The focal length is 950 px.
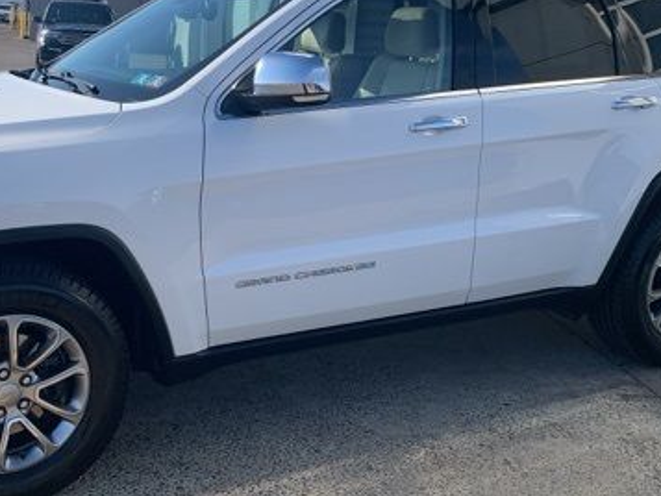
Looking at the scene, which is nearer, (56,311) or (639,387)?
(56,311)

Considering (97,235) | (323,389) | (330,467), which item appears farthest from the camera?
(323,389)

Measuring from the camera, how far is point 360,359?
182 inches

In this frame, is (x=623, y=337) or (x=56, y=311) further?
(x=623, y=337)

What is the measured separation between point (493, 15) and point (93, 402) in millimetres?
2258

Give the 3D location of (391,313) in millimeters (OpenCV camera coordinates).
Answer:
(233, 253, 3784)

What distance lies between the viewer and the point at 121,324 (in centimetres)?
334

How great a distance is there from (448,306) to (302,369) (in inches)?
34.0

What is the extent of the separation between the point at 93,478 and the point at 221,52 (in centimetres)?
159

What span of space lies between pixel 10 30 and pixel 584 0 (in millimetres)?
43888

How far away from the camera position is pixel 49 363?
314 cm

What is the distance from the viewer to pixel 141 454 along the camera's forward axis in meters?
3.58

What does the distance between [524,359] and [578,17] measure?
1.64 metres

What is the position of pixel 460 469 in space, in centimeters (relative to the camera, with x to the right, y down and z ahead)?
(46, 80, 362)

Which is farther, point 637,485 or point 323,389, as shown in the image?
point 323,389

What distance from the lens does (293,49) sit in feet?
11.5

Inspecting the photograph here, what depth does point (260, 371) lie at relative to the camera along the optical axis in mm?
4425

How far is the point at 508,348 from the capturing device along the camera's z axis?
4895 millimetres

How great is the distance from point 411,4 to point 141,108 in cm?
130

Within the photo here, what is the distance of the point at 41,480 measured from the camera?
3.15 m

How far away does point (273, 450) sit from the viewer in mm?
3674

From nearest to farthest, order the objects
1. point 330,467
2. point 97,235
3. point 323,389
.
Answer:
1. point 97,235
2. point 330,467
3. point 323,389

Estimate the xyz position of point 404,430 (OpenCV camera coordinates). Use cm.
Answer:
(29, 72, 390)
